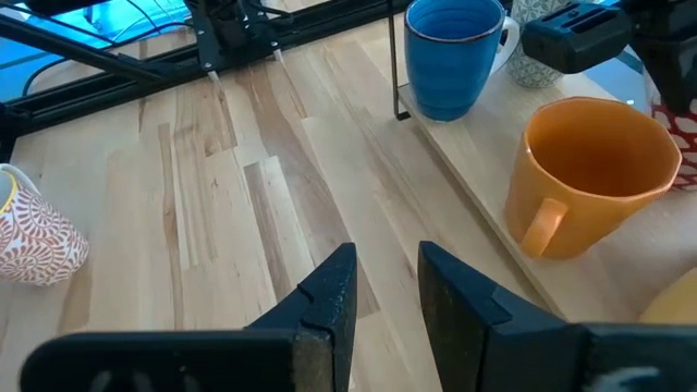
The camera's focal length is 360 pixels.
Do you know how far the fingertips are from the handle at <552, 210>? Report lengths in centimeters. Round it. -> Something like 15cm.
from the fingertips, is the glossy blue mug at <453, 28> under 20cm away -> No.
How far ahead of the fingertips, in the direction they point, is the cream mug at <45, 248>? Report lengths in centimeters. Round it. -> 20cm more.
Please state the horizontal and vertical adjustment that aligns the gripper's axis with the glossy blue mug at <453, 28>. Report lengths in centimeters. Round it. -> It's 9cm to the right and 9cm up in the gripper's frame.
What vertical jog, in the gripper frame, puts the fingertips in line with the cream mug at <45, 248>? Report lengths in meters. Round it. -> The up/down offset of the cream mug at <45, 248> from the tool axis, in the end effector's frame, is 0.11m down.
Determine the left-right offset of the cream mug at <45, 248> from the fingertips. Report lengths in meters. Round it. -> Estimate: 0.31m to the left.
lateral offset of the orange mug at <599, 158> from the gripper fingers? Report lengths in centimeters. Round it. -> About 17cm to the right, I think.
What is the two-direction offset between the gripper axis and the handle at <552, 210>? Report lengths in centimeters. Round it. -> Aligning the claw with the handle at <552, 210> in gripper coordinates takes 11cm to the right and 3cm down.
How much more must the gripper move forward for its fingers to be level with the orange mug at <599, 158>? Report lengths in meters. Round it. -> Approx. 0.16m.
